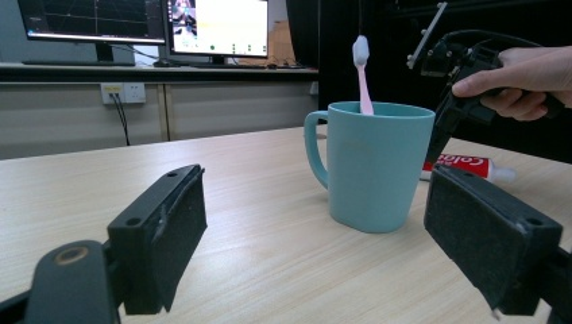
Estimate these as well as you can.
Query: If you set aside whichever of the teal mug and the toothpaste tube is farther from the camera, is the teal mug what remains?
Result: yes
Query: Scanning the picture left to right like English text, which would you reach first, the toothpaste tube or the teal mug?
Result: the teal mug
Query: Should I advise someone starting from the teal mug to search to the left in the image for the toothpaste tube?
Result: no
